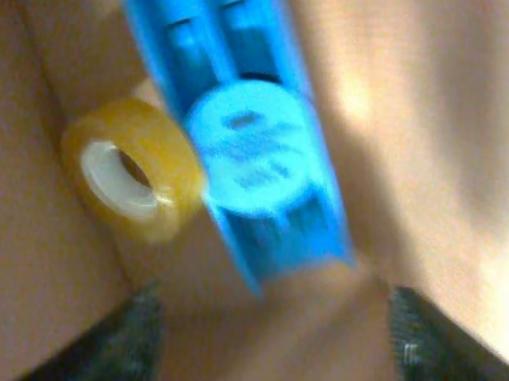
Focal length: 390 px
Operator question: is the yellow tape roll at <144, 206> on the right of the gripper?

no

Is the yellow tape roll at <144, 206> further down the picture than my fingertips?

no

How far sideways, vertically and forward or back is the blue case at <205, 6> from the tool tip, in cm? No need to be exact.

3 centimetres to the left / 6 centimetres up / 9 centimetres forward

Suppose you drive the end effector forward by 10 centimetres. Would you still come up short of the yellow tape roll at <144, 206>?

no

